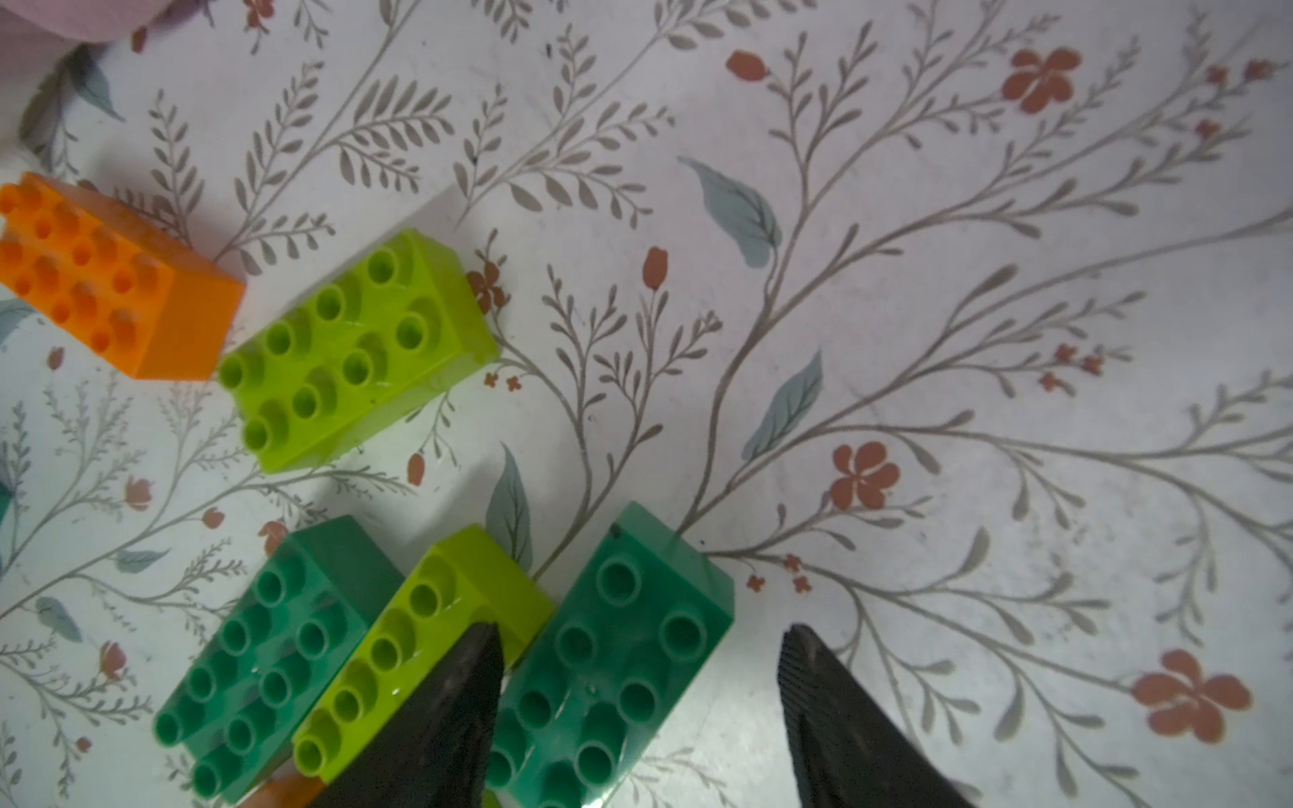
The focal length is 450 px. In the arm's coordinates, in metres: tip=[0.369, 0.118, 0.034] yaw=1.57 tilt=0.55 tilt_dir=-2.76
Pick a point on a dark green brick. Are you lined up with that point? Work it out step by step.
Dark green brick: at (615, 670)
Where the gripper would land: (644, 653)
Gap right in the image ≈ -0.006 m
Gap up in the image ≈ -0.004 m
Image right, in the arm's axes = (cos(yaw), sin(yaw)) = (cos(1.57), sin(1.57)) = (0.001, 1.000)
Image up, in the arm's axes = (-sin(yaw), cos(yaw)) = (-1.000, 0.001)
Move = gap right × image right + gap up × image up = -0.006 × (0.001, 1.000) + (-0.004) × (-1.000, 0.001) = (0.004, -0.006) m
New position = tip + move = (0.369, 0.118) + (0.004, -0.006) = (0.373, 0.112) m
Distance to move = √(0.004² + (-0.006)²) = 0.007 m
Lined up (within 0.02 m)? 0.007 < 0.02, so yes
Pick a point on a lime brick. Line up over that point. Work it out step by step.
Lime brick: at (435, 614)
Where the gripper would land: (644, 653)
Gap right in the image ≈ -0.049 m
Gap up in the image ≈ 0.002 m
Image right, in the arm's axes = (cos(yaw), sin(yaw)) = (cos(1.57), sin(1.57)) = (0.001, 1.000)
Image up, in the arm's axes = (-sin(yaw), cos(yaw)) = (-1.000, 0.001)
Move = gap right × image right + gap up × image up = -0.049 × (0.001, 1.000) + 0.002 × (-1.000, 0.001) = (-0.002, -0.049) m
New position = tip + move = (0.369, 0.118) + (-0.002, -0.049) = (0.367, 0.069) m
Distance to move = √((-0.002)² + (-0.049)²) = 0.049 m
Lined up to begin with (within 0.02 m)? 0.049 ≥ 0.02, so no
